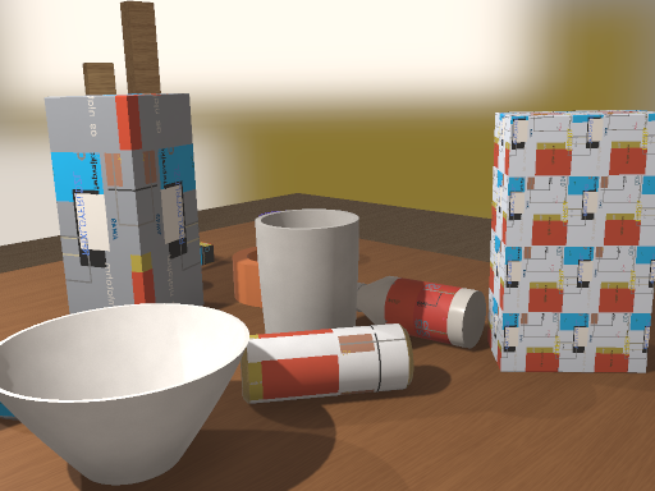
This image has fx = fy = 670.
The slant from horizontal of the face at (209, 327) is 63 deg.
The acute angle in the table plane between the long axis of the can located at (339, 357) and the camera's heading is 81 deg.
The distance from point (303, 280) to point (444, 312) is 14cm.
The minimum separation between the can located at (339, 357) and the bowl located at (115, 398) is 3cm.
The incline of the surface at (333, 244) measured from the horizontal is 89 deg.
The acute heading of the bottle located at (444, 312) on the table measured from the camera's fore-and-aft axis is 54 deg.
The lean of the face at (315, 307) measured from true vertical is 3 deg.
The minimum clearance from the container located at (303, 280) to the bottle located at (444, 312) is 3cm.
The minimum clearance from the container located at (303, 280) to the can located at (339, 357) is 1cm.
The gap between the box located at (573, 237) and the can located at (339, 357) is 9cm.
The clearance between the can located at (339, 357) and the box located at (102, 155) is 17cm.
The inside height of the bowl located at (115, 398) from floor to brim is 8cm.
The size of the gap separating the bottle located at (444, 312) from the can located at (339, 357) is 6cm.
